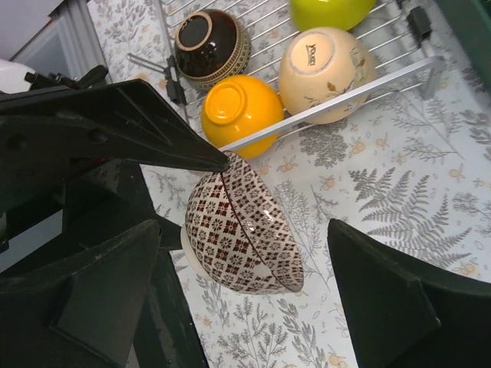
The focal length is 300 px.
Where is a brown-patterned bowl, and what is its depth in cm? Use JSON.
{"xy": [239, 243], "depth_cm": 17.1}
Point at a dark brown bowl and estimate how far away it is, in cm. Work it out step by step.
Pixel: (212, 41)
Opposite edges: (177, 63), (244, 28)
Apparent size = sqrt((244 - 177)^2 + (63 - 28)^2) = 76 px
Actual size: about 10.0 cm
Distance = focal length * actual size / apparent size = 300 * 10.0 / 76 = 39.5 cm
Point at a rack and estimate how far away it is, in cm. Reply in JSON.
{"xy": [396, 31], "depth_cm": 38.4}
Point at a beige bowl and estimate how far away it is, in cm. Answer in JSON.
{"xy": [326, 63], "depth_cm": 30.3}
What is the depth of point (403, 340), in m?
0.078
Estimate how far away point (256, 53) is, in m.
0.454
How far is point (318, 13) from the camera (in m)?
0.345
